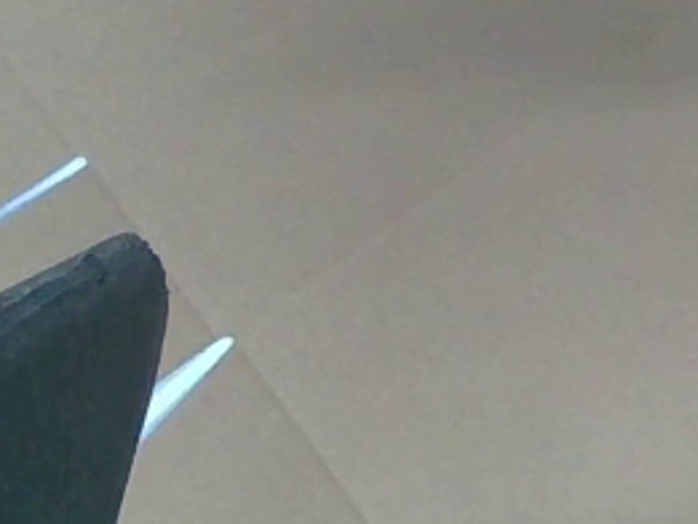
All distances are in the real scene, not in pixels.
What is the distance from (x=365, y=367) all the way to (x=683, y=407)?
0.09m

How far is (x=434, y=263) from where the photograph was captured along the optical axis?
0.30 m

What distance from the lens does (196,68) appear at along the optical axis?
30.0cm

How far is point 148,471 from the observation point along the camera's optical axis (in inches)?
12.21

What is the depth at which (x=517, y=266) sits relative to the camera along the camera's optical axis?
30.4cm

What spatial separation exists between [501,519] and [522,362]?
0.137 feet

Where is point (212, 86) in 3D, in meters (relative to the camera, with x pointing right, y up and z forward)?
(-0.034, 0.045, 0.300)

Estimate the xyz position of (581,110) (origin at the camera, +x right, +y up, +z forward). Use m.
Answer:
(0.062, 0.040, 0.300)

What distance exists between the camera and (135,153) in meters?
0.30

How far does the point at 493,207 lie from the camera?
303 millimetres

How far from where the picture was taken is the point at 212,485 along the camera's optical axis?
0.31 meters

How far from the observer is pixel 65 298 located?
12.5 cm

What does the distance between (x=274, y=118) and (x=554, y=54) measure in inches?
2.96

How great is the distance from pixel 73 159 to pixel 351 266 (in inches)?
2.94

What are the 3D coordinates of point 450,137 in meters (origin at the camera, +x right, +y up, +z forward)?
(0.027, 0.033, 0.301)

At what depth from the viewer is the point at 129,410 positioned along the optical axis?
0.15 meters

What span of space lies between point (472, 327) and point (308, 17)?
91 mm

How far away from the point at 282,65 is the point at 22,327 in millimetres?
193
